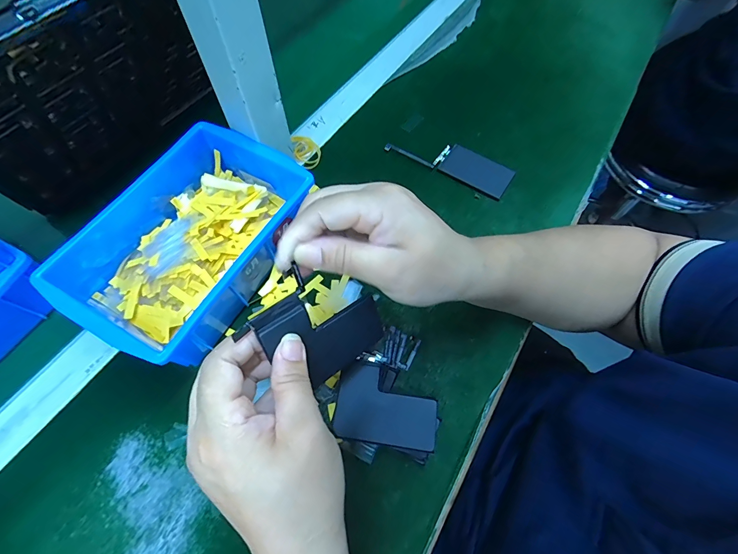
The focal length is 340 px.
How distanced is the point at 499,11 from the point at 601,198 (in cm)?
101.1

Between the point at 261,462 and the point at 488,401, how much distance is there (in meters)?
0.200

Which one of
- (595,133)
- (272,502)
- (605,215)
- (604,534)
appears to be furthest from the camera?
(605,215)

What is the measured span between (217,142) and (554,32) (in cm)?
50.9

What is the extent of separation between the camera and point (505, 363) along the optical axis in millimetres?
299

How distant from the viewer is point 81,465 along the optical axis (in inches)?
10.44

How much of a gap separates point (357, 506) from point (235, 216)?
0.866ft

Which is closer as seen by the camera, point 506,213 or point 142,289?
point 142,289

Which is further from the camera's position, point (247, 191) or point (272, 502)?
point (247, 191)

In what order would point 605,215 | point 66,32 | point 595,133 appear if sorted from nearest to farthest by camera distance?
point 66,32, point 595,133, point 605,215

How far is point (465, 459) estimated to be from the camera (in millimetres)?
267

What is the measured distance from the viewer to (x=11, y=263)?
0.272 m

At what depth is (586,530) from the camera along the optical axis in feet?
0.635

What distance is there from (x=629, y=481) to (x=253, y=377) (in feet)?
0.745

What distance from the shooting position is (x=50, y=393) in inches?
11.46

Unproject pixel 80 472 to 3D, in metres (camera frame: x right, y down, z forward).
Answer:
(-0.218, 0.148, 0.263)

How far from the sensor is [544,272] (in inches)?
9.57

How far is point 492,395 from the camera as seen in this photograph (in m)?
0.286

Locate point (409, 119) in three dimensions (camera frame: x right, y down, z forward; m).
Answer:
(0.052, -0.201, 0.433)

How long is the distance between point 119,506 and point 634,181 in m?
1.056

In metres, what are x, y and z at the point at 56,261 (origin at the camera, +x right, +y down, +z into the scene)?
(-0.250, -0.013, 0.278)

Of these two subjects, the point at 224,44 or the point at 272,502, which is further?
the point at 224,44

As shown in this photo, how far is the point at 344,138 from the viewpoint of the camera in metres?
0.419
